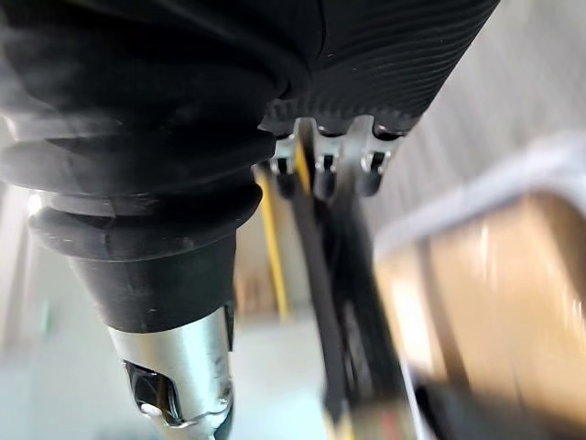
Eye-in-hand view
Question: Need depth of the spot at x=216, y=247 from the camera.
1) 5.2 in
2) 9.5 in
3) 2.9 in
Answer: 3

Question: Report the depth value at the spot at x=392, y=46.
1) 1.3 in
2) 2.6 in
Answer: 2

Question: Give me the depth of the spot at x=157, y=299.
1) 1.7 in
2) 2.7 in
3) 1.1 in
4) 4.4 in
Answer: 2

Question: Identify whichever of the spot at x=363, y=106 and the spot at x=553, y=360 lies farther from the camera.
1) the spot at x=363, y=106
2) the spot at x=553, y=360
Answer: 2

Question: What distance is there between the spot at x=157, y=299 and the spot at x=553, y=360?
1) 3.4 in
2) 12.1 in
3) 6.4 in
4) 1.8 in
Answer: 2

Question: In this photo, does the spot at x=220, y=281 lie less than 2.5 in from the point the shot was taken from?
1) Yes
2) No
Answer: 2

